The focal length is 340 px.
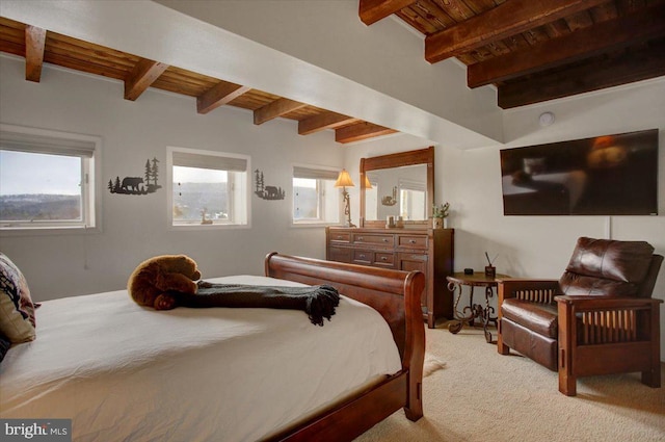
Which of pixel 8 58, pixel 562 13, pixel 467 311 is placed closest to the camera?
pixel 562 13

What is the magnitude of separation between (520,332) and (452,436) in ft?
3.99

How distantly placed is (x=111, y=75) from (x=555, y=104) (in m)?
4.24

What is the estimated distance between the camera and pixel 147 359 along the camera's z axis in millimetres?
1153

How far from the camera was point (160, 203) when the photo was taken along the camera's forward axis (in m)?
3.48

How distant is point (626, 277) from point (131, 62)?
425 centimetres

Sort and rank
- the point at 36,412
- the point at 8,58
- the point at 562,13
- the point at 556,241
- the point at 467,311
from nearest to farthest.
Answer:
1. the point at 36,412
2. the point at 562,13
3. the point at 8,58
4. the point at 556,241
5. the point at 467,311

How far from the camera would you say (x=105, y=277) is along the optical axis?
3.15 metres

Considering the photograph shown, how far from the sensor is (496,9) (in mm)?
2127

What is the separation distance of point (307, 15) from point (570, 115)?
2.83m

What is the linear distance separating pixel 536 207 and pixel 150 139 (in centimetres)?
396

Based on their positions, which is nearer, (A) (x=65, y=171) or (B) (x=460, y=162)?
(A) (x=65, y=171)

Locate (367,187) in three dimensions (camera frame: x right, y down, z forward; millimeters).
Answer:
(509, -486, 4930)

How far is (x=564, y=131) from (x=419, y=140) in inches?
62.7

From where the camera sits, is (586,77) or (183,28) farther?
(586,77)

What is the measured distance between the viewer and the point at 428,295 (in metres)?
3.72

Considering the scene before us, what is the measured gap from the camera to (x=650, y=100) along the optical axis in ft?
9.29

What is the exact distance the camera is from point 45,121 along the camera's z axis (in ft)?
9.37

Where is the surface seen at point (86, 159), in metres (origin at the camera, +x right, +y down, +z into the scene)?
(-2.29, -0.57, 3.15)

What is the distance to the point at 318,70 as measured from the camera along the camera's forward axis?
1897 millimetres

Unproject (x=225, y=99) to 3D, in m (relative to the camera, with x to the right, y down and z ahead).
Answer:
(-1.04, -1.18, 3.28)

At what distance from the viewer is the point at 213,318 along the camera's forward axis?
5.16ft

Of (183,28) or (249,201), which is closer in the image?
(183,28)
